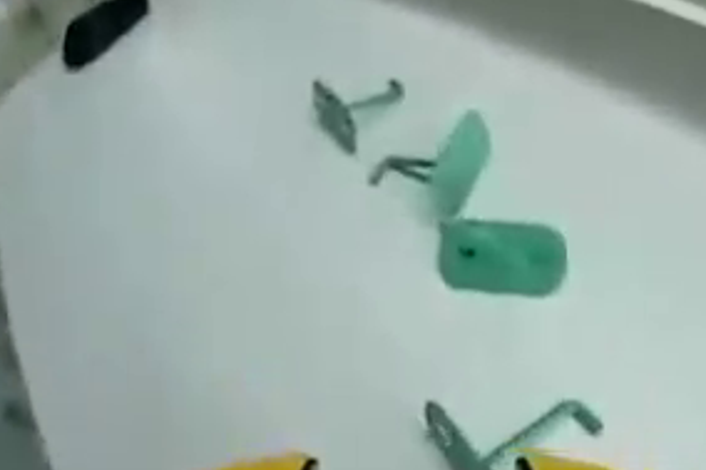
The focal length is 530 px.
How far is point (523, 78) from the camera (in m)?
0.247
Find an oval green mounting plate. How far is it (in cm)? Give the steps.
Location: (490, 257)
Edge pixels: (438, 254), (565, 262)
Size in the image = √((565 - 438)² + (262 - 254)²) = 127 px
Physical size ≈ 4.4 cm
Depth = focal length · physical size / size in the image = 530 · 4.4 / 127 = 18.4 cm
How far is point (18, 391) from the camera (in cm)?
20.3
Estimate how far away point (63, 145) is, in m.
0.314
